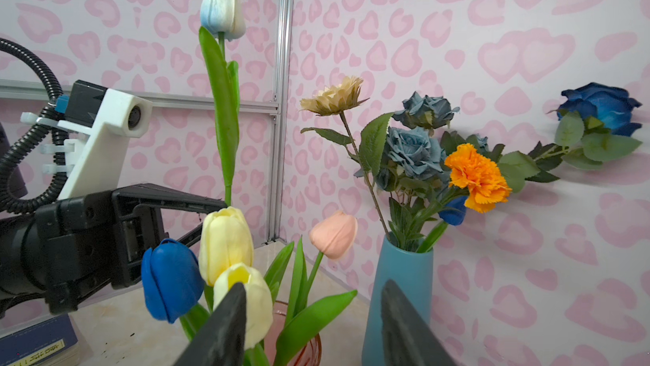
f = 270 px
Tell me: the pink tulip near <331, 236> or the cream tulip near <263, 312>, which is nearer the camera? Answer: cream tulip
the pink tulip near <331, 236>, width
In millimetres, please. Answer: 42
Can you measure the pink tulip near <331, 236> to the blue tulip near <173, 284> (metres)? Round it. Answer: 0.13
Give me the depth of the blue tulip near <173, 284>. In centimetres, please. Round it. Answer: 16
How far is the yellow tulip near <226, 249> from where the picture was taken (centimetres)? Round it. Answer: 15
